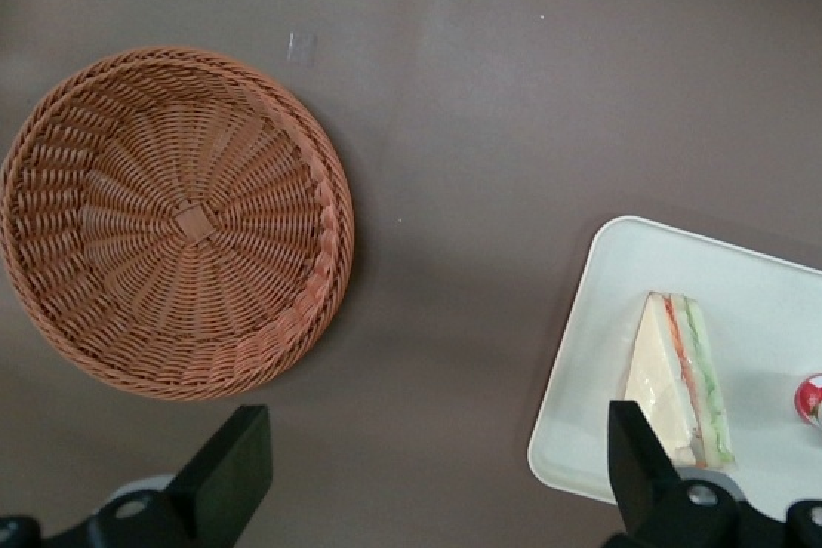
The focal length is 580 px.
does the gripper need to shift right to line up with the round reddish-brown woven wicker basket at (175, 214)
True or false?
false
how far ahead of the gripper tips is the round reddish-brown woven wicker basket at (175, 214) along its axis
~35.3 cm
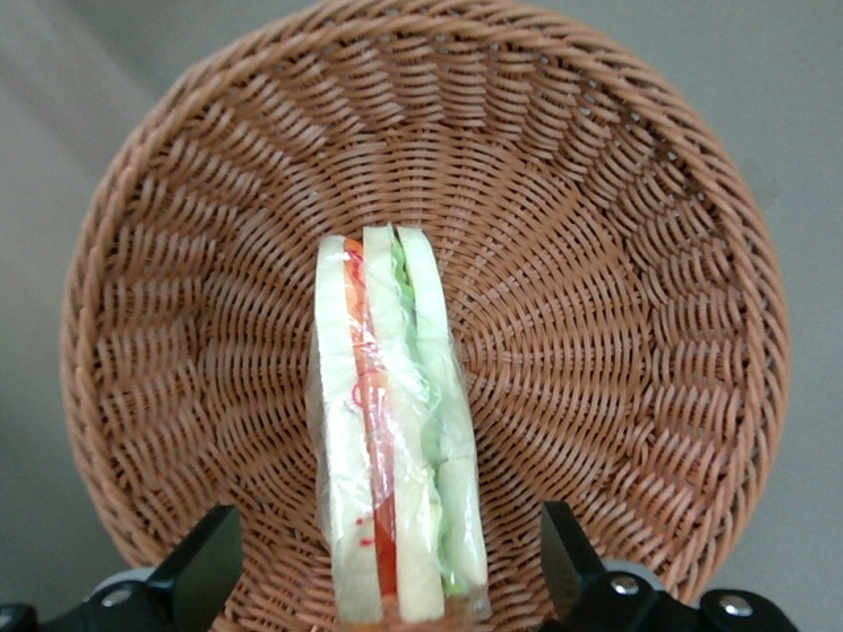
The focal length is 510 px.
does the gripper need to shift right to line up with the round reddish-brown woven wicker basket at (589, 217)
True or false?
true
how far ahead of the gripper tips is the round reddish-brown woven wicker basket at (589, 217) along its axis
~9.1 cm
